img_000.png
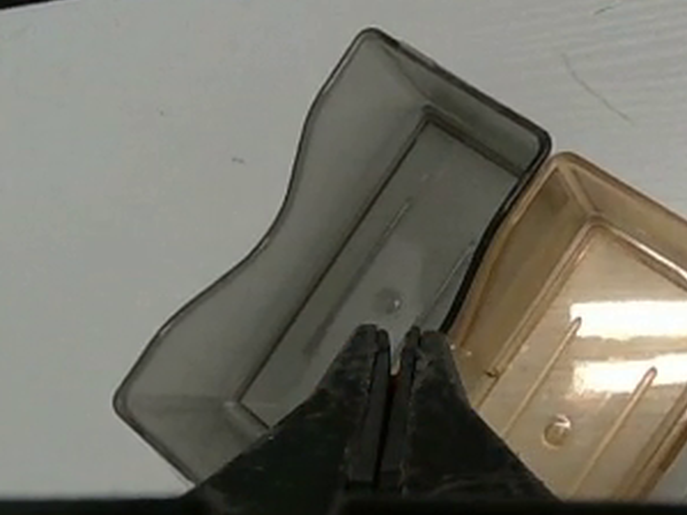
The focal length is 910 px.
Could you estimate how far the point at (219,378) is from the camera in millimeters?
Approximately 353 millimeters.

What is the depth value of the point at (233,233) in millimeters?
Approximately 390 millimeters.

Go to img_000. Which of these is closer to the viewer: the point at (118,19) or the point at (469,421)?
The point at (469,421).

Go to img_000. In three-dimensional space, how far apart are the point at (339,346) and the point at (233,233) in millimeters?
Approximately 70 millimeters.

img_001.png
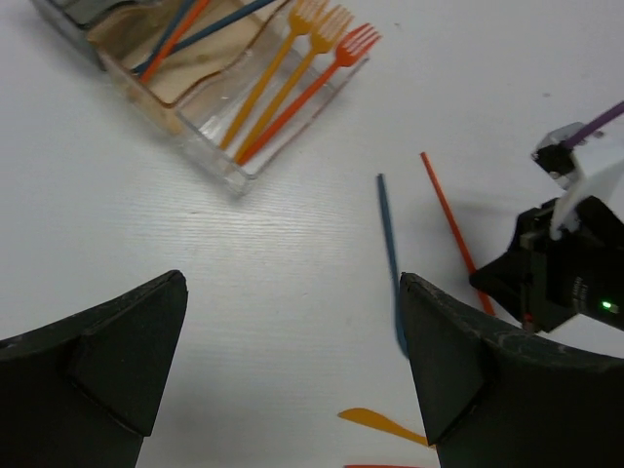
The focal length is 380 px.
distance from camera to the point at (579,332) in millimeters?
Approximately 420 millimeters.

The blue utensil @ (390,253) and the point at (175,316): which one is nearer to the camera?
The point at (175,316).

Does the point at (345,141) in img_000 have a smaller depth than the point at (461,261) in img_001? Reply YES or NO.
YES.

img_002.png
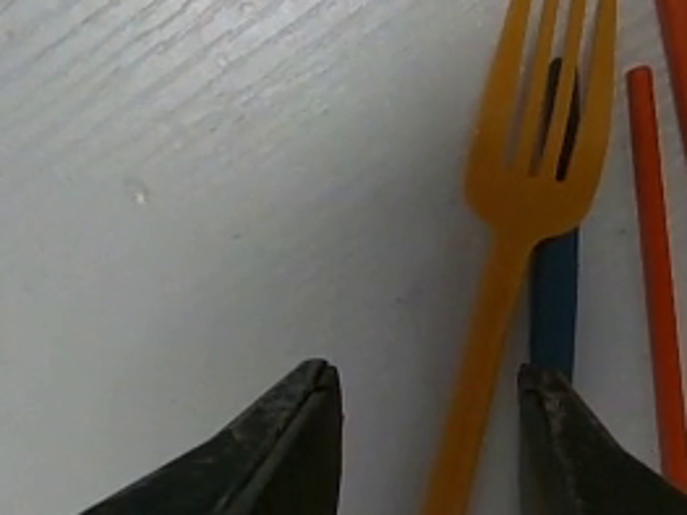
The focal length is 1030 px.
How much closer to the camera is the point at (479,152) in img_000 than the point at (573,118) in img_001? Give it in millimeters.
119 millimeters.

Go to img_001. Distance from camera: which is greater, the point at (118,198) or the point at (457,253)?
The point at (457,253).

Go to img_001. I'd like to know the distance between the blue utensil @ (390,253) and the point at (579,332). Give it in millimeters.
Approximately 242 millimeters.

